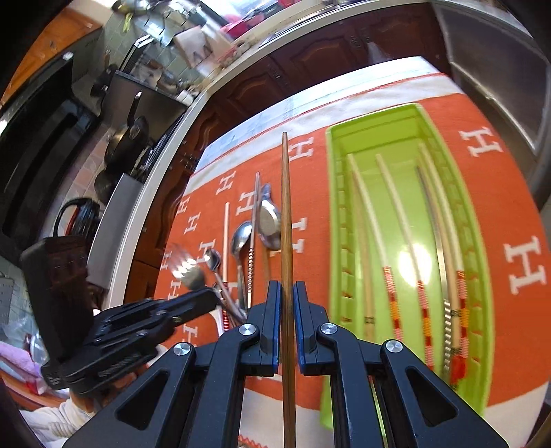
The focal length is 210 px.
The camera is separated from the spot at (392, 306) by 0.154 metres.
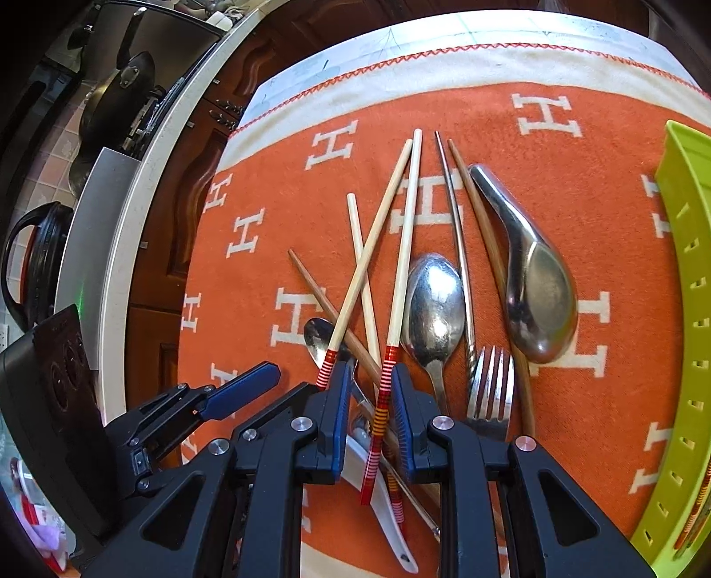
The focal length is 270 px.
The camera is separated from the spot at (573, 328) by 0.104 metres.
